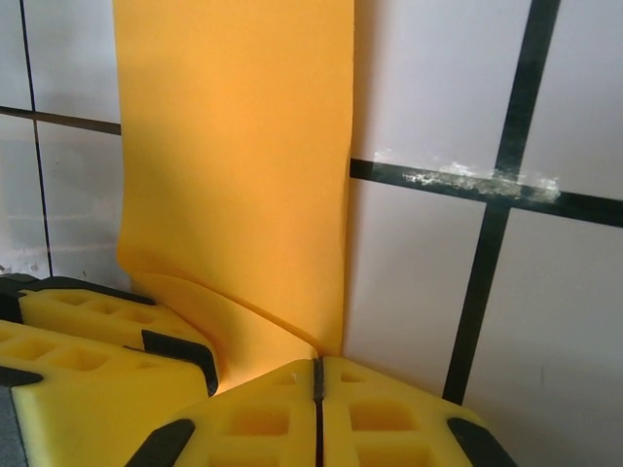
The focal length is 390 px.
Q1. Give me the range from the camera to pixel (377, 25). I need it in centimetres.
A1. 7.3cm

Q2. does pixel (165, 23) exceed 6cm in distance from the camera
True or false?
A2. true

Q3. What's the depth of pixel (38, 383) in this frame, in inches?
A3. 3.1in

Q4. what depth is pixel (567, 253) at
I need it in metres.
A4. 0.061m

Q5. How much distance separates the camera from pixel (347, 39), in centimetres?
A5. 7.6cm

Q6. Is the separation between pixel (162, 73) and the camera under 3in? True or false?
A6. false

